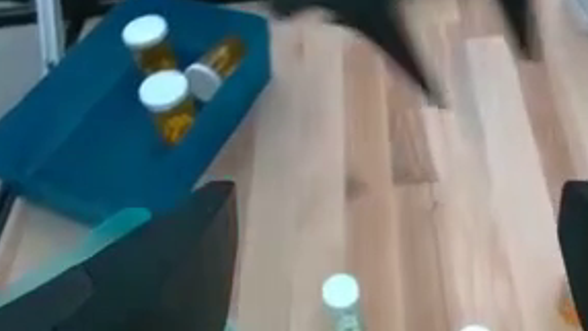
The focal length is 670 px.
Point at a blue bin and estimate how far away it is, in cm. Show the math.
Position in the image: (72, 146)
Endpoints: (43, 207), (238, 12)
Size in the image = √((238 − 43)² + (207 − 12)²) = 276 px
Actual size ≈ 26.8 cm
Distance = focal length × actual size ÷ size in the image = 670 × 26.8 ÷ 276 = 65.1 cm
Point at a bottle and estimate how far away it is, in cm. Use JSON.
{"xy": [165, 91], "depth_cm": 62.9}
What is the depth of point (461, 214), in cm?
57.4
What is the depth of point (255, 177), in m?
0.632
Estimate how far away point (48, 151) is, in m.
0.680
